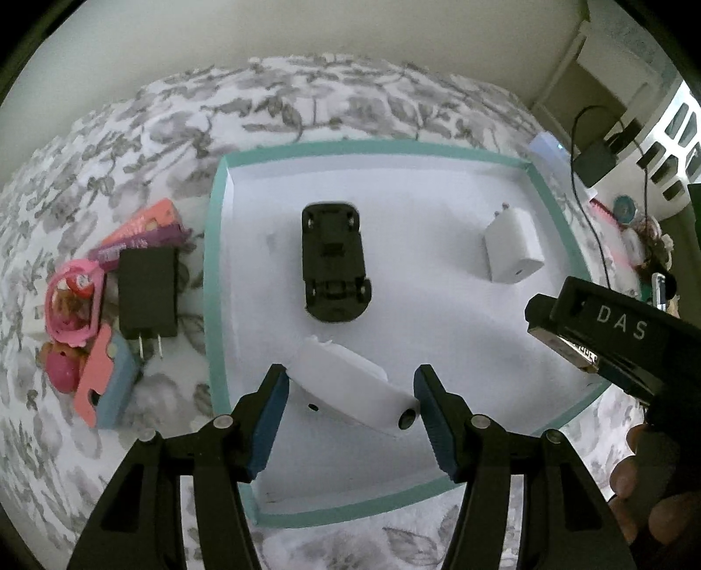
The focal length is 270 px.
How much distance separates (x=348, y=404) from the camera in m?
0.10

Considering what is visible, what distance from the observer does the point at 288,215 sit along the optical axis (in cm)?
18.2

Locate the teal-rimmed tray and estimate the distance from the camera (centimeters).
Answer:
(215, 263), 14.2 centimeters

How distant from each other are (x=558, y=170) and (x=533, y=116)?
0.20 meters

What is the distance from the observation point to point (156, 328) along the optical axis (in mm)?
125

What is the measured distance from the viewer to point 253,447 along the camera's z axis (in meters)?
0.07

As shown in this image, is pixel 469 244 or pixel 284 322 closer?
pixel 284 322

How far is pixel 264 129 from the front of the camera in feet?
0.69

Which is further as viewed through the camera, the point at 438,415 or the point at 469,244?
the point at 469,244

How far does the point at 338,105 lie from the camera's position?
0.23 m

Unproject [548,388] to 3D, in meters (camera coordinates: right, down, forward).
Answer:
(0.158, 0.069, 0.164)

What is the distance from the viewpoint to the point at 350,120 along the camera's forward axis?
22.7cm

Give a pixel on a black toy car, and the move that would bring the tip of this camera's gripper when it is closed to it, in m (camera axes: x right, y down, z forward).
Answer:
(334, 263), offset (-0.008, -0.056, 0.017)

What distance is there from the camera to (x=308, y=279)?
143 mm

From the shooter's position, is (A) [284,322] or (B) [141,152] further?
(B) [141,152]

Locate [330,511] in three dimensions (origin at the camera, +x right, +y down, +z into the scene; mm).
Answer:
(-10, 111, 111)

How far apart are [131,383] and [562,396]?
12.72 inches

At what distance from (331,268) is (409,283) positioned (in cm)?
5.9

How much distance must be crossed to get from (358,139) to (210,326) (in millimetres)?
164
